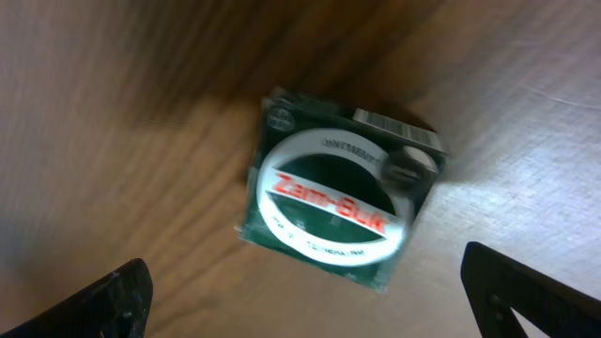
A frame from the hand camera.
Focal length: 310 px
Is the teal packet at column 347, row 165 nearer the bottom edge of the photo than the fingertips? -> No.
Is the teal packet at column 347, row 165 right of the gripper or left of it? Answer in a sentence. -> To bring the tool in line with the teal packet at column 347, row 165, nudge it right.
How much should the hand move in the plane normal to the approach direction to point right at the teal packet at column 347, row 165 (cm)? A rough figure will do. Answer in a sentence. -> In the gripper's own frame, pointing the fingers straight at the teal packet at column 347, row 165 calls for a shift of 2 cm to the right and 3 cm up.
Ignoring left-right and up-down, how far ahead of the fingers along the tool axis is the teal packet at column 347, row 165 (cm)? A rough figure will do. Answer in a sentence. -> Projected onto the approach axis, the distance from the fingertips to the teal packet at column 347, row 165 comes to 2 cm.
